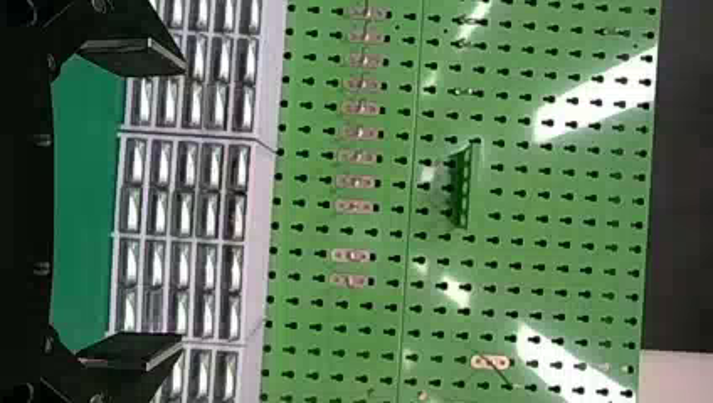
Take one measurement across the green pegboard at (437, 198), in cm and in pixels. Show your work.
Actual size ≈ 76.3 cm
Edge pixels: (277, 190), (646, 210)
Size in pixels = √((646 − 277)² + (210 − 190)²) = 370 px
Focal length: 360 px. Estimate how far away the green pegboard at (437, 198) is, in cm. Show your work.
Distance from the camera = focal length × actual size / size in pixels = 360 × 76.3 / 370 = 74.2 cm
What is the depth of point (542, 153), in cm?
74.4
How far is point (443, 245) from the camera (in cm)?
73.9
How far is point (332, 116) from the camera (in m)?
0.741
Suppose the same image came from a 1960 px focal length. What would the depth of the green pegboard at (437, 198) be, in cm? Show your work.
Distance from the camera = focal length × actual size / size in pixels = 1960 × 76.3 / 370 = 404.2 cm
